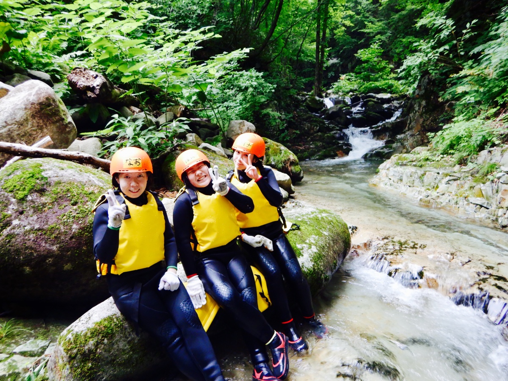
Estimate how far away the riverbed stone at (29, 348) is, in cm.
240.0
